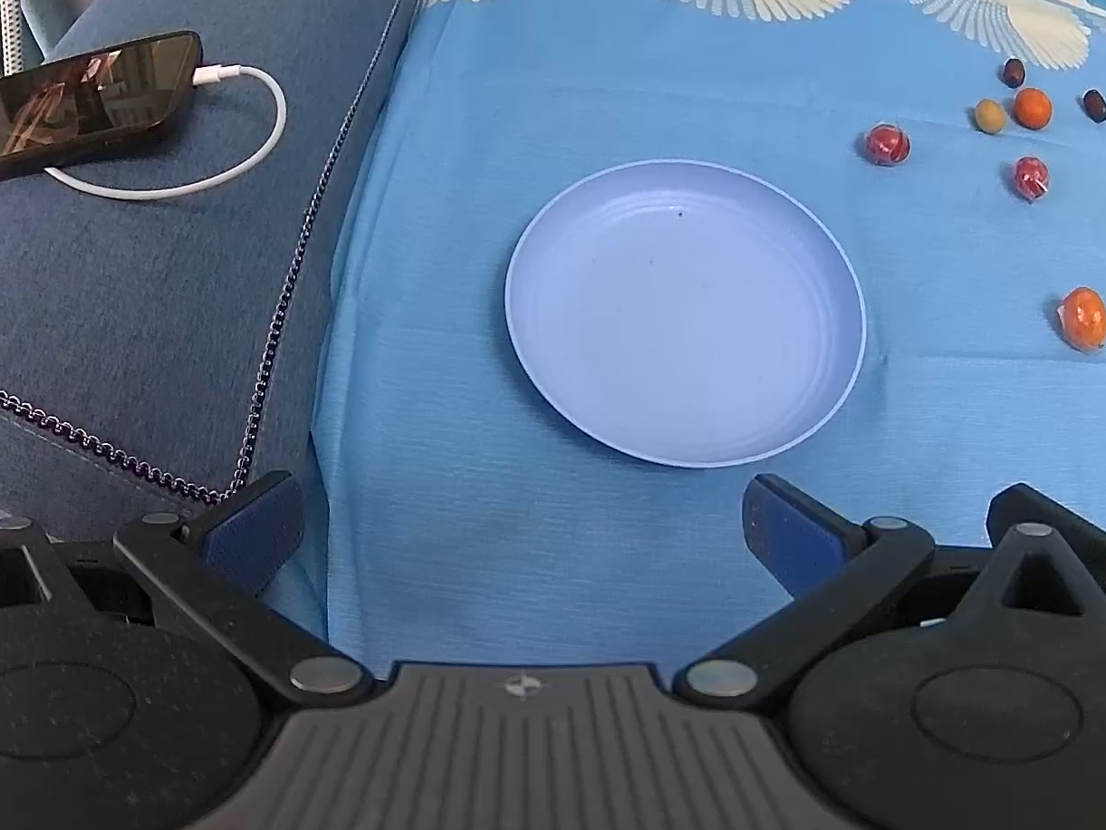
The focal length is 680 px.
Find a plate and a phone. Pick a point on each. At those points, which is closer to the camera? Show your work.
Plate: at (686, 313), depth ~ 36.5 cm
Phone: at (97, 104), depth ~ 25.3 cm
Depths: 25.3 < 36.5
Closer: phone
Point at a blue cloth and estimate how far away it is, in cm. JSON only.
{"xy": [128, 321], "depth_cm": 23.5}
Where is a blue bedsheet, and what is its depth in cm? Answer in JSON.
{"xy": [490, 534], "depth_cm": 30.9}
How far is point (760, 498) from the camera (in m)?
0.127
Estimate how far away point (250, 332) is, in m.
0.304
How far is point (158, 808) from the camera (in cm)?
3.7
